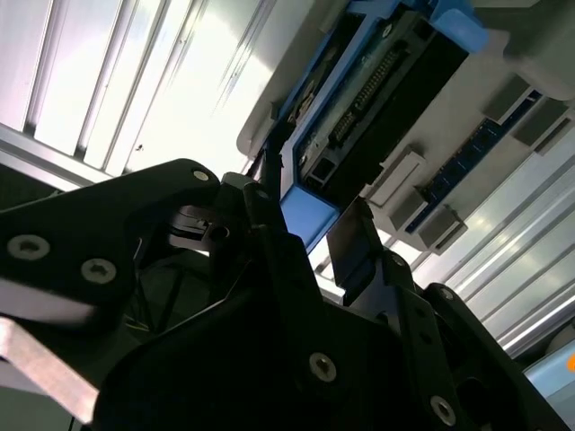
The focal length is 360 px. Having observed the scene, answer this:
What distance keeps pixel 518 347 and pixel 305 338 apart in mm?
471

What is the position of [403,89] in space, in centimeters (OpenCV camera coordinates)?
(3.8, -4.0, 11.3)

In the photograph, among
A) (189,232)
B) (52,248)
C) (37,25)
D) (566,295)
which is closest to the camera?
(52,248)

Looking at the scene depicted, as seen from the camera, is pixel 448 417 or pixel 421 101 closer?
pixel 448 417

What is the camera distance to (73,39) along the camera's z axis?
24.9 centimetres

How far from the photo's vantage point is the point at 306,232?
134 millimetres

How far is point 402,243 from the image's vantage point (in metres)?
0.343

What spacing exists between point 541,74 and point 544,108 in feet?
0.564

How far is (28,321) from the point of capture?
60mm

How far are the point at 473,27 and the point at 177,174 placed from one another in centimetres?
9.5

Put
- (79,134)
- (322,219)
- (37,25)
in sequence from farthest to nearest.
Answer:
(79,134) → (37,25) → (322,219)

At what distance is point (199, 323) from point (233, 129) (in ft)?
0.766

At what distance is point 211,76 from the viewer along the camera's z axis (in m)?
0.264

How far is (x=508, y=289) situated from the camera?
1.235ft

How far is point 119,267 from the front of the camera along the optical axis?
2.64 inches

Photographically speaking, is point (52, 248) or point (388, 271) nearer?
point (52, 248)

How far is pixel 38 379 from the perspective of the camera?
62 mm

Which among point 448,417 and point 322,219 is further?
point 322,219

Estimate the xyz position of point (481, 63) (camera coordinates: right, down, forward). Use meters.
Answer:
(0.139, -0.108, 0.252)

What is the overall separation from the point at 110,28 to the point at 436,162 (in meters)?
0.264

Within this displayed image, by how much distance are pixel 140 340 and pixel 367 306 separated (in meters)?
0.067

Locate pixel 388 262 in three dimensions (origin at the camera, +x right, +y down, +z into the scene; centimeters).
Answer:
(3.3, 1.6, 11.6)

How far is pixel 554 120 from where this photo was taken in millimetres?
253
